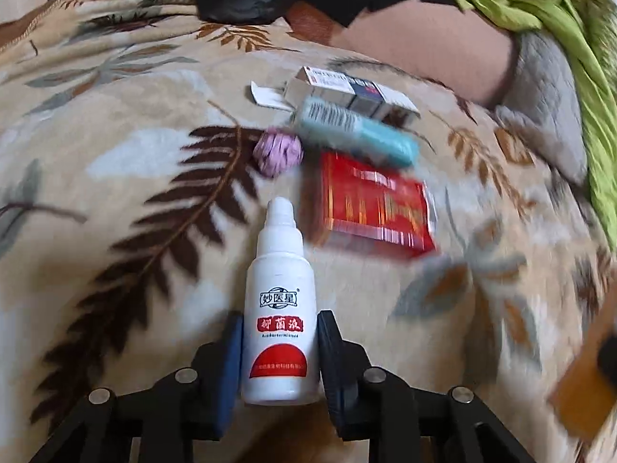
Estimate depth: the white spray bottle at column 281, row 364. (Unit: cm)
That's 9.4 centimetres.
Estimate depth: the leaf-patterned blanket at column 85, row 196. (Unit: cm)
That's 12.7 centimetres.
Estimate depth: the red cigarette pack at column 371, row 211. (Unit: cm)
That's 15.7 centimetres.
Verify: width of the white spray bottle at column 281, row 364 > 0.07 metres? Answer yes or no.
no
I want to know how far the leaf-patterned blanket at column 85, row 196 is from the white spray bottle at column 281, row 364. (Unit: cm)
12.5 centimetres
